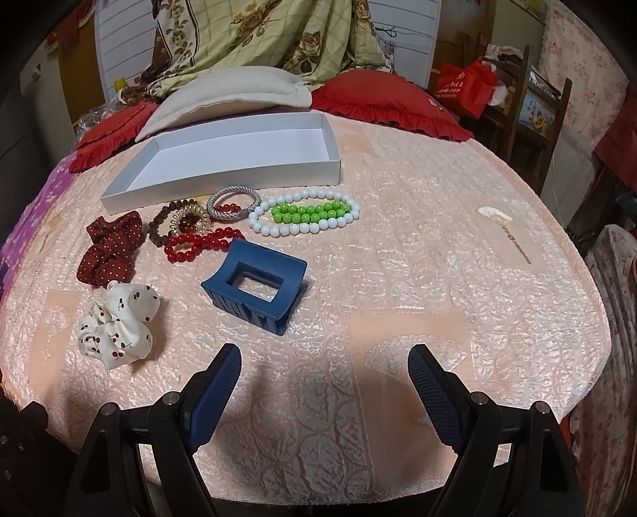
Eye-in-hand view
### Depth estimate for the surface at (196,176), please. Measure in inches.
9.2

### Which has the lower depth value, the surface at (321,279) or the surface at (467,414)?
surface at (467,414)

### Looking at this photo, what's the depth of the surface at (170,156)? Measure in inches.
13.3

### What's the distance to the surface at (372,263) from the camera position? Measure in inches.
8.2

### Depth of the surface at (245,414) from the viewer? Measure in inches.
5.3

